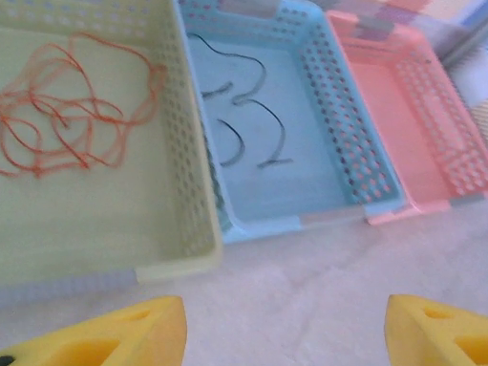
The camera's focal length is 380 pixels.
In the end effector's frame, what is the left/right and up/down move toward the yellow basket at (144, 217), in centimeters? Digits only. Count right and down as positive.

-12.8, 11.7

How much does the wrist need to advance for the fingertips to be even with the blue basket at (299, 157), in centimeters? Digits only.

36.3

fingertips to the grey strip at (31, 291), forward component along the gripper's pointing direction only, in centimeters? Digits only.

9.7

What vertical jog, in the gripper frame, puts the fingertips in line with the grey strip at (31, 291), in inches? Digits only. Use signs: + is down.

3.3

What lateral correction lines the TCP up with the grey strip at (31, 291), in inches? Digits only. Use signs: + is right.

-5.8

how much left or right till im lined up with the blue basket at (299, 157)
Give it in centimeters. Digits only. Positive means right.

2.2

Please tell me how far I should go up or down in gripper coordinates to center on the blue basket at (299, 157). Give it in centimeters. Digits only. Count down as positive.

11.6

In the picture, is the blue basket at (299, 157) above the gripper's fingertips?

yes

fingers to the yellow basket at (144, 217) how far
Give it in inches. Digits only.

11.2

